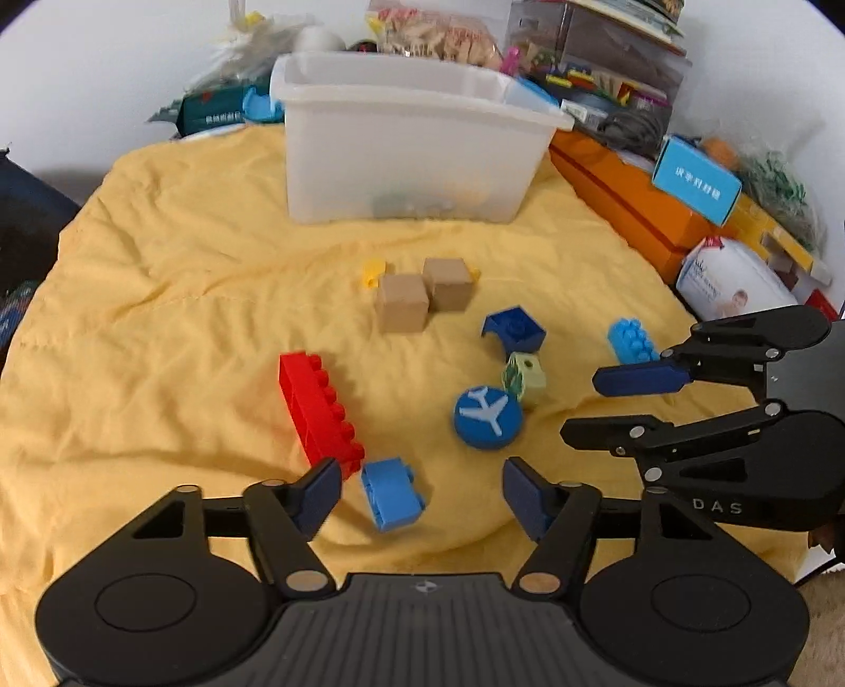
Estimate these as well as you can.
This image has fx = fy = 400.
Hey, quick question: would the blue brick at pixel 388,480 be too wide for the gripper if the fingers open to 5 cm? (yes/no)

No.

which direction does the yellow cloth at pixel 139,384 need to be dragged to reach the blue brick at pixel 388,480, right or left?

Right.

